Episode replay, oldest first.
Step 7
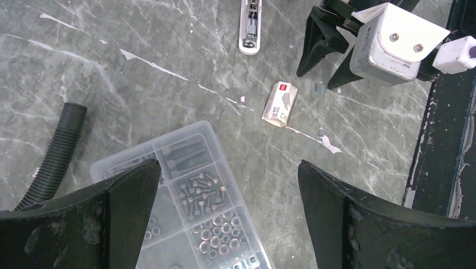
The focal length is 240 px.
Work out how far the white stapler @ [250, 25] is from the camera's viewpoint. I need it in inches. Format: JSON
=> {"result_in": 12.9}
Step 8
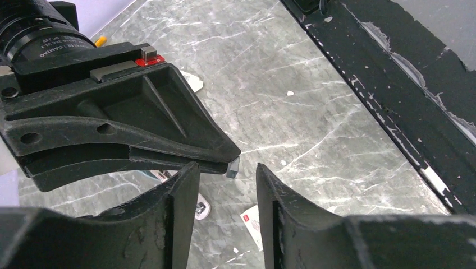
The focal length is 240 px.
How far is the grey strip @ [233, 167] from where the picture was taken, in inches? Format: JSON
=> {"result_in": 6.5}
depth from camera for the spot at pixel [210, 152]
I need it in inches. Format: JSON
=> {"result_in": 6.1}
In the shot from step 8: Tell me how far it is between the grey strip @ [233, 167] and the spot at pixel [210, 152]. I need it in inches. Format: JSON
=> {"result_in": 0.8}
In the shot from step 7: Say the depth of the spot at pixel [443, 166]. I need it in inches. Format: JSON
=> {"result_in": 13.5}
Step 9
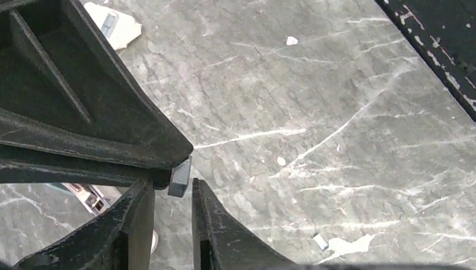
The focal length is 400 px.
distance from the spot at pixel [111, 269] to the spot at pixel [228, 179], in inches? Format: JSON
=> {"result_in": 11.1}
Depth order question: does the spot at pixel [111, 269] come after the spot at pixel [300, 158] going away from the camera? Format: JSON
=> {"result": false}
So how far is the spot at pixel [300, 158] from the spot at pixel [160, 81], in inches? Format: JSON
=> {"result_in": 6.2}
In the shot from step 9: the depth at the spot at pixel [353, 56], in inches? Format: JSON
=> {"result_in": 13.5}
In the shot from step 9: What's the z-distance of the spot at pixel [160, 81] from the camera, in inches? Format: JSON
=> {"result_in": 15.4}
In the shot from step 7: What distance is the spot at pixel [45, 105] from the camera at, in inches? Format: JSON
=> {"result_in": 11.6}
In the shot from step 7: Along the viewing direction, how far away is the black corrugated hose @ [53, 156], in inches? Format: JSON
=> {"result_in": 10.4}
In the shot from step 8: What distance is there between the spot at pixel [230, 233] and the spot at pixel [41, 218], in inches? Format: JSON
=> {"result_in": 13.6}
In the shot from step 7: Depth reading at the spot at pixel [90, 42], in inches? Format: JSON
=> {"result_in": 12.5}
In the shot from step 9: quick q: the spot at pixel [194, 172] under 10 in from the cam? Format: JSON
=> {"result": false}
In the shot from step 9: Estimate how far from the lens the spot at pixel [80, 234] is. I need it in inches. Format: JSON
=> {"result_in": 3.4}
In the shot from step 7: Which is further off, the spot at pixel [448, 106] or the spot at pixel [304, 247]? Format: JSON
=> {"result": "spot at pixel [448, 106]"}
